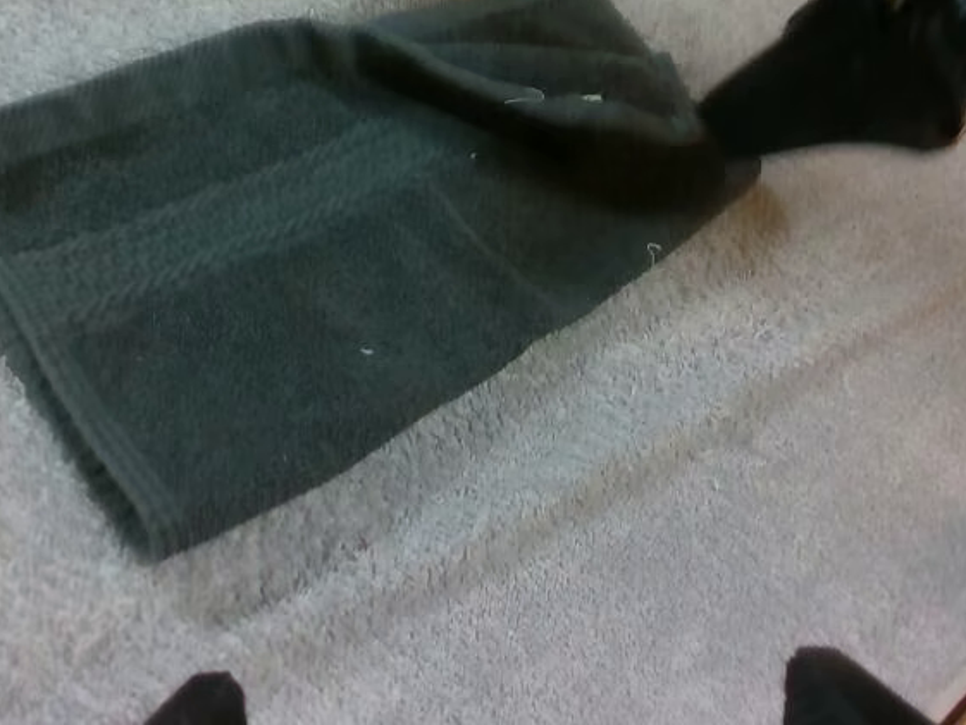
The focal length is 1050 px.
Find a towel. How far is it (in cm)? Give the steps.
Pixel: (240, 250)
Edges: (232, 31), (464, 391)
Apparent span = √((464 − 232)² + (391 − 31)²) = 428 px
Real span ≈ 13.7 cm
Distance from the camera = focal length × real span / apparent span = 1050 × 13.7 / 428 = 33.6 cm
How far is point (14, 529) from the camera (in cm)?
25.9
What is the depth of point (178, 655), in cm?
26.7
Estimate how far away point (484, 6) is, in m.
0.394
